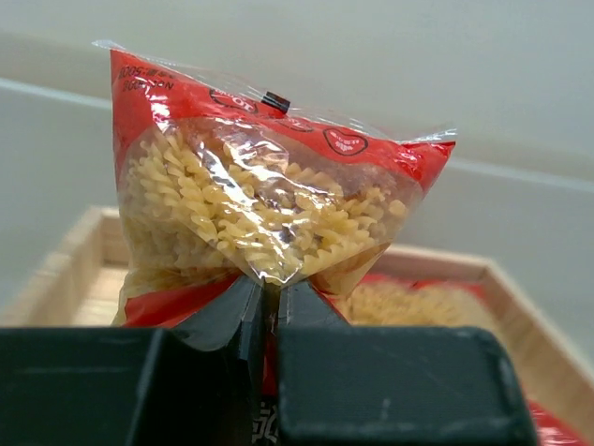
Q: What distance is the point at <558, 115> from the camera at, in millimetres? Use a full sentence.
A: The distance from the camera to the point at <558, 115> is 462 millimetres.
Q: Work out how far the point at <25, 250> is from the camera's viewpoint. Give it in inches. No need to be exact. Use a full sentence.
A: In camera coordinates, the point at <25, 250> has a depth of 16 inches.
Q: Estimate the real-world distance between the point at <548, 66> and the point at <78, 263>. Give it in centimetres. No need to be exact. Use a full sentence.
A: In the real scene, the point at <548, 66> and the point at <78, 263> are separated by 53 centimetres, point to point.
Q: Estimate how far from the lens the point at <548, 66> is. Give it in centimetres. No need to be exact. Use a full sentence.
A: The distance from the camera to the point at <548, 66> is 43 centimetres.
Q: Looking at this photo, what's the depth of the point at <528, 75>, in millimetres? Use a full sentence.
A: From the lens, the point at <528, 75> is about 434 millimetres away.
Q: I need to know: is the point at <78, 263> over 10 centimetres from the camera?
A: Yes.
